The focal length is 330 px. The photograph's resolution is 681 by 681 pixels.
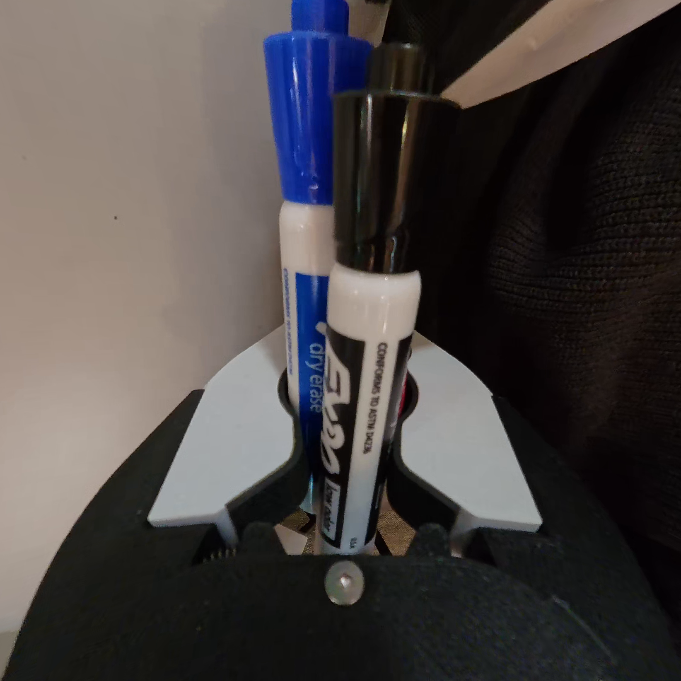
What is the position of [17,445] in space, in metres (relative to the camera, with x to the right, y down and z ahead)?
(-0.136, 0.045, 0.144)

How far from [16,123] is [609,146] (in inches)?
10.00

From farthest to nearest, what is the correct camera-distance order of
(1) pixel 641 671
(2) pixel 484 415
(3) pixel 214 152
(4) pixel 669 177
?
(4) pixel 669 177 → (3) pixel 214 152 → (2) pixel 484 415 → (1) pixel 641 671

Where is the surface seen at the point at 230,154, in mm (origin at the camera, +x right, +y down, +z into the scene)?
(-43, -72, 136)

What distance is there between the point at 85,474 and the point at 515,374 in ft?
0.829

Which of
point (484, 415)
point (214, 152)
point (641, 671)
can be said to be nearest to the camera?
point (641, 671)

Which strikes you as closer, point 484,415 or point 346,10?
point 346,10

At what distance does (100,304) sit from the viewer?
0.452 feet

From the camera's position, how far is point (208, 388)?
9.5 centimetres

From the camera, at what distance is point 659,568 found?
0.631 ft

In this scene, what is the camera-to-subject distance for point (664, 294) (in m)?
0.162

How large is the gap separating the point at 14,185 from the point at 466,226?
236 millimetres

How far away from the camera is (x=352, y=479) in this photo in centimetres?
7.5

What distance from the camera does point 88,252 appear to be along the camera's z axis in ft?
0.431

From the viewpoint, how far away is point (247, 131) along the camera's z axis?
0.445ft

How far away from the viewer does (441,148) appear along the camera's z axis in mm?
49

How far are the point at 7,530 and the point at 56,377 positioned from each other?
0.265 feet

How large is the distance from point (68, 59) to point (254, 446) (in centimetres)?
13.7

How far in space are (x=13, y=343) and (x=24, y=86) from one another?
0.286 feet

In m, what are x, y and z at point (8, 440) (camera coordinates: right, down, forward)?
(-0.138, 0.042, 0.142)

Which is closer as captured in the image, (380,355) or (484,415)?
(380,355)

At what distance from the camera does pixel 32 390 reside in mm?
140

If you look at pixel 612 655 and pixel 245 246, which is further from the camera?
pixel 245 246
